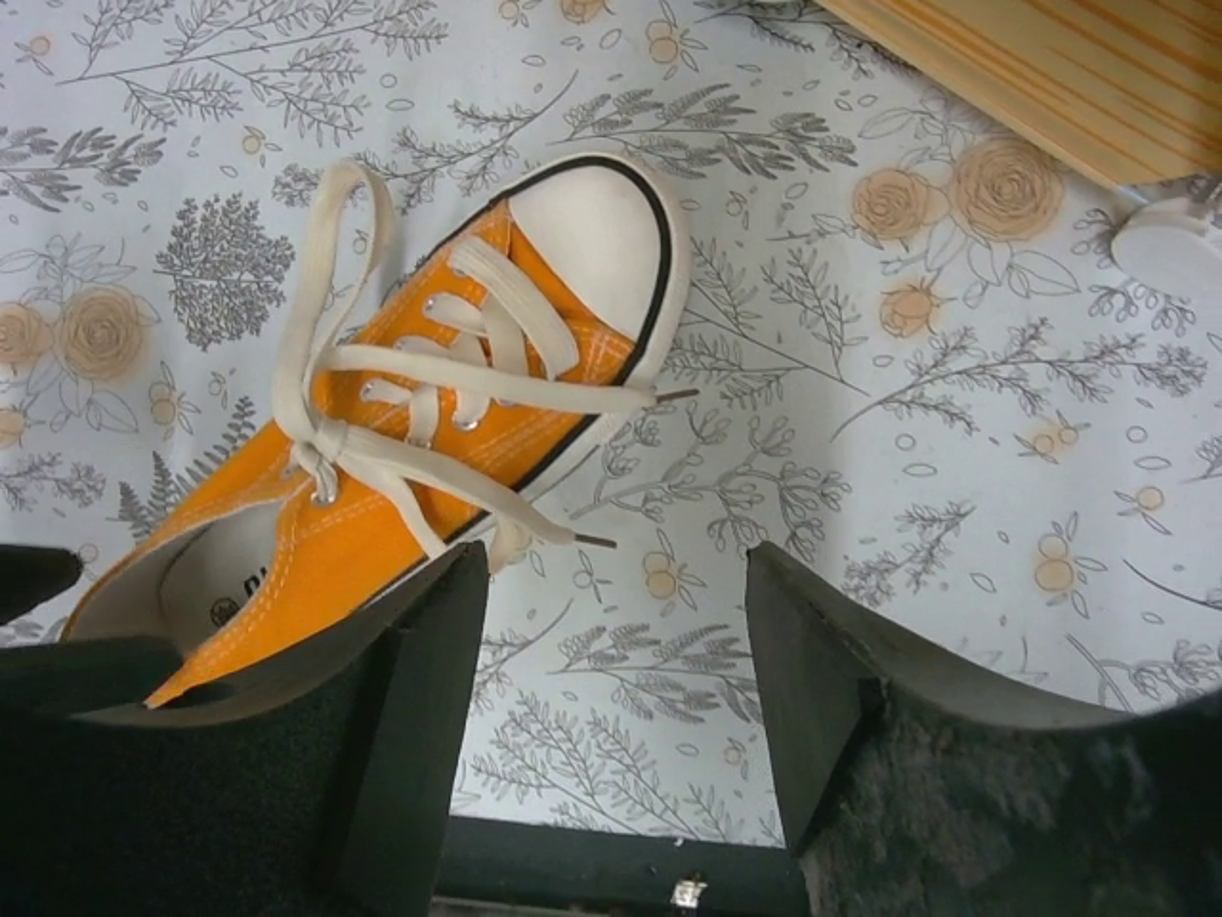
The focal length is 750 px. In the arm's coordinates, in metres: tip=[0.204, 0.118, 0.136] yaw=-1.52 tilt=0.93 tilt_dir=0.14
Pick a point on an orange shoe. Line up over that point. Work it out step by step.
Orange shoe: pixel (417, 434)
Where the gripper would land: (663, 534)
Gap right in the picture ≈ -0.073 m
Gap up in the picture ≈ 0.034 m
Picture right, in the arm's axes = (cos(yaw), sin(yaw)) = (cos(-1.52), sin(-1.52)) = (0.051, -0.999)
Picture up, in the arm's axes = (-sin(yaw), cos(yaw)) = (0.999, 0.051)
Move = gap right × picture right + gap up × picture up = -0.073 × (0.051, -0.999) + 0.034 × (0.999, 0.051) = (0.030, 0.075) m
New position = tip + move = (0.204, 0.118) + (0.030, 0.075) = (0.234, 0.193) m
Distance to move = √(0.030² + 0.075²) = 0.081 m
Lined up already (within 0.02 m)? 0.081 ≥ 0.02, so no
